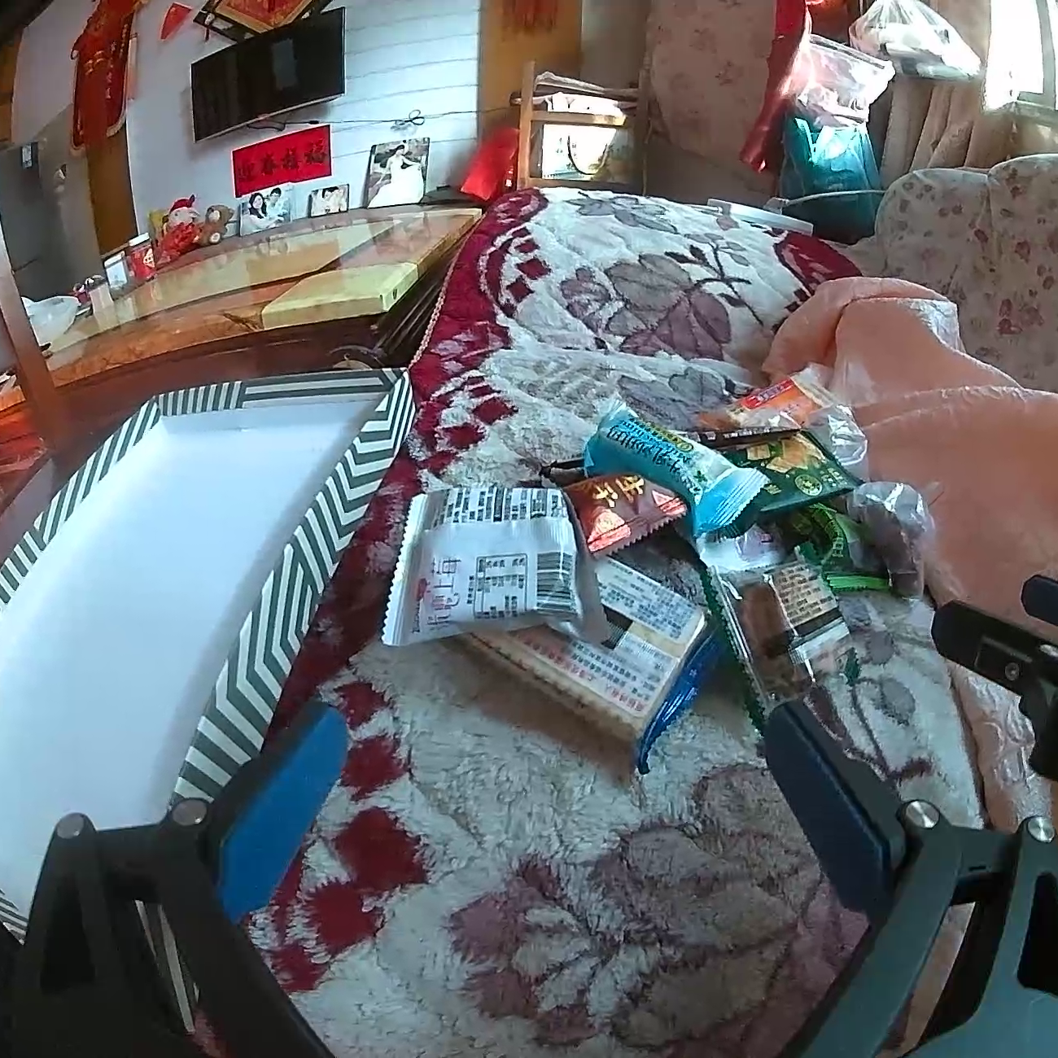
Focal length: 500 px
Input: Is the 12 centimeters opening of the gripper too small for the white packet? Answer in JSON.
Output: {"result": false}
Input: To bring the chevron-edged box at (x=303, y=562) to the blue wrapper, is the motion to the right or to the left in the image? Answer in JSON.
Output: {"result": "right"}
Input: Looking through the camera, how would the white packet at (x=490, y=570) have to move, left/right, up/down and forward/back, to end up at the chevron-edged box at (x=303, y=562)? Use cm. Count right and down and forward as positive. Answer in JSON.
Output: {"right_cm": -7.3, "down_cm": -0.3, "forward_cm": 0.7}
